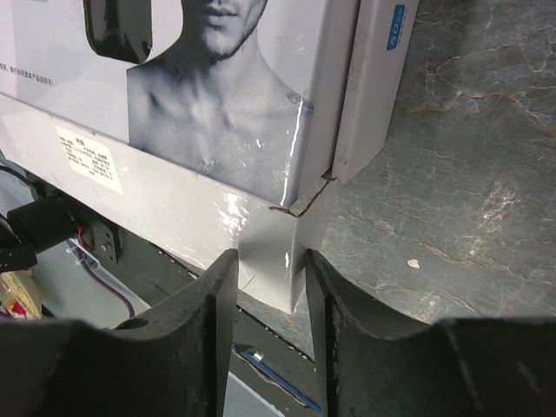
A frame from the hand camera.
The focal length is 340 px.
The estimated depth of pixel (x=42, y=260) from the camera is 0.637 m.
Pixel (x=294, y=102) appears at a camera distance of 0.106 m.
Between pixel (x=158, y=61) and pixel (x=241, y=325), the greater distance from the camera belongs to pixel (x=241, y=325).
In this image, the depth of pixel (x=344, y=71) is roughly 0.116 m.
In this image, the depth of pixel (x=432, y=289) is roughly 0.209 m.
Looking through the camera, pixel (x=131, y=288) is about 0.463 m away.
